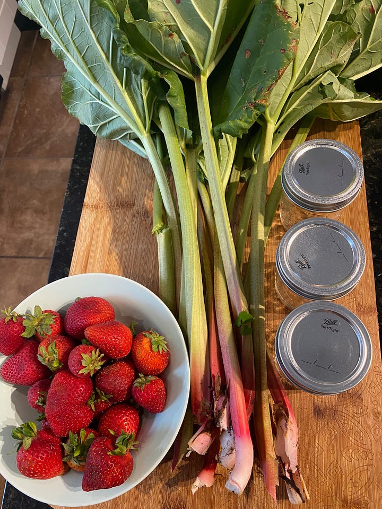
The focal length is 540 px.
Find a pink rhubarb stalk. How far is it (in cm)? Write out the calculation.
Pixel: (233, 385)
Edge pixels: (218, 251), (243, 489)
Span in pixels = √((243 - 218)² + (489 - 251)²) = 239 px
Actual span ≈ 20.1 cm
Depth = focal length · actual span / span in pixels = 540 · 20.1 / 239 = 45.4 cm
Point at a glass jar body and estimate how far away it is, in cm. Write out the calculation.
Pixel: (300, 212)
Edge pixels: (279, 211), (340, 216)
Span in pixels = √((340 - 279)² + (216 - 211)²) = 61 px
Actual span ≈ 5.7 cm
Depth = focal length · actual span / span in pixels = 540 · 5.7 / 61 = 50.5 cm
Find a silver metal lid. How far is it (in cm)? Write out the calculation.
Pixel: (322, 348)
Edge pixels: (279, 327), (368, 369)
Span in pixels = √((368 - 279)² + (369 - 327)²) = 98 px
Actual span ≈ 7.6 cm
Depth = focal length · actual span / span in pixels = 540 · 7.6 / 98 = 41.9 cm
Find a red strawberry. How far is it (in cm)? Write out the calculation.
Pixel: (68, 403)
Edge pixels: (65, 436), (71, 373)
Span in pixels = √((71 - 65)² + (436 - 373)²) = 63 px
Actual span ≈ 4.9 cm
Depth = focal length · actual span / span in pixels = 540 · 4.9 / 63 = 42.0 cm
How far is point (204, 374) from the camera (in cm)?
47.1
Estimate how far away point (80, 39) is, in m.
0.498
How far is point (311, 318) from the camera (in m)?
0.426
